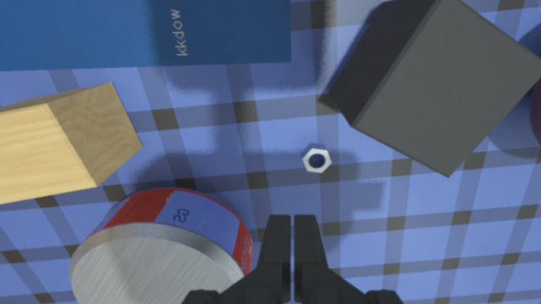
Q: Which way should I jog the tool to line it up with the block at (57, 143), left or right?
[A] right [B] left
A: [B] left
Q: Which way must you shift to be aligned with the can: left or right?
[A] right [B] left
A: [B] left
Q: How do I get my jaws over to the block at (433, 79)? Need all three directions.
[A] left by 40 millimeters, up by 57 millimeters, forward by 3 millimeters [B] right by 40 millimeters, down by 57 millimeters, forward by 3 millimeters [C] right by 40 millimeters, up by 57 millimeters, forward by 3 millimeters [D] left by 40 millimeters, down by 57 millimeters, forward by 3 millimeters
A: [C] right by 40 millimeters, up by 57 millimeters, forward by 3 millimeters
Q: Find the distance between the can and the camera.
[A] 218 millimeters [B] 811 millimeters [C] 113 millimeters [D] 421 millimeters
A: [C] 113 millimeters
Q: The gripper needs to line up with the nut; what side-to-side move does that take (mm)?
A: Right by 14 millimeters
